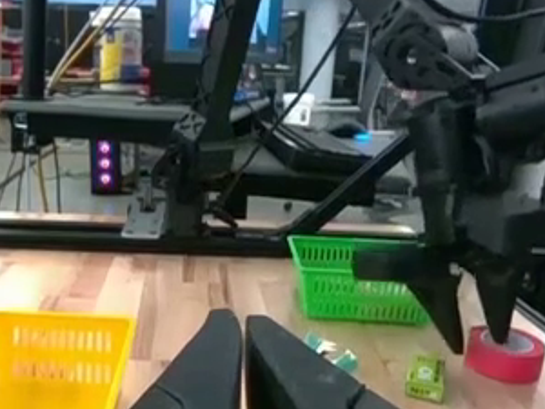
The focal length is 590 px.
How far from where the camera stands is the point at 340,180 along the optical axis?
3.270 ft

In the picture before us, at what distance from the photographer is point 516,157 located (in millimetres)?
465

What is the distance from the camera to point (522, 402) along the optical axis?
1.580 ft

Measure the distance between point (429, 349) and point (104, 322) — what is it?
0.303 meters

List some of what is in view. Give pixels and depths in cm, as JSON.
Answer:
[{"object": "yellow bin", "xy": [20, 380], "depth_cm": 41.9}]

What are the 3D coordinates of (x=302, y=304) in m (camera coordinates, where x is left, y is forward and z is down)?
(-0.029, 0.629, 0.106)

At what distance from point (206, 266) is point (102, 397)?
303 mm

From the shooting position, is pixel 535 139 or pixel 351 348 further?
pixel 351 348

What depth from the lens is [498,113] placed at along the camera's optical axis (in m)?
0.461

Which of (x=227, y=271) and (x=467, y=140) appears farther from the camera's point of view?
(x=227, y=271)

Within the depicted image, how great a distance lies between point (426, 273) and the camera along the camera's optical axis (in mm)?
516

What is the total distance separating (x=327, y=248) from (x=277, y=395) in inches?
24.19

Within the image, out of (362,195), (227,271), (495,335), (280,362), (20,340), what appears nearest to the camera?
(280,362)

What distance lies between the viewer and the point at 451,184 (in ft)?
1.594

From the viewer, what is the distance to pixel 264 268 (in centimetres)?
71.9

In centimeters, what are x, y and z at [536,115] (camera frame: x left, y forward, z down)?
(-18.2, 44.5, -6.1)

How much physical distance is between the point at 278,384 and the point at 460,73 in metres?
0.442

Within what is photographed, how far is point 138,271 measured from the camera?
67.2 cm
